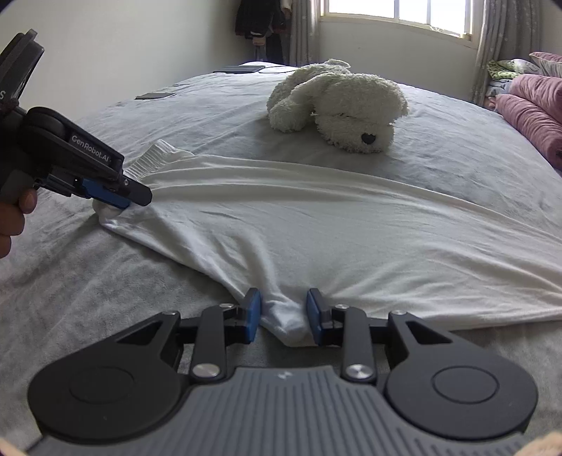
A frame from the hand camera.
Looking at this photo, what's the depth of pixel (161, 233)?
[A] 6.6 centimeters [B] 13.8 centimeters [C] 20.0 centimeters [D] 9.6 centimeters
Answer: C
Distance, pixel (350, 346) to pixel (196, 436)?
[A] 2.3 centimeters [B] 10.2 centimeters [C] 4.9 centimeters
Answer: C
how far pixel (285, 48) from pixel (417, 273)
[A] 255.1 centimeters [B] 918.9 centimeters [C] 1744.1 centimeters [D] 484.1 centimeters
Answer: A
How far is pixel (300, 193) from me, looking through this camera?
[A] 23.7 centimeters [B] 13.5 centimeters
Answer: A
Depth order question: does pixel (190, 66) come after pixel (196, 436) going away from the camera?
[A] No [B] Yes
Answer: B
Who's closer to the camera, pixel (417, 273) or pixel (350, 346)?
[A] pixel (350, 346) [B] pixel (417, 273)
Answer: A
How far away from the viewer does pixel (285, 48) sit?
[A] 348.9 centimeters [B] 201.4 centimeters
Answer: B
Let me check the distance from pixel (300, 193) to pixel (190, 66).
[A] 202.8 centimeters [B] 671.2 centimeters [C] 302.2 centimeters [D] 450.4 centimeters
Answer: A
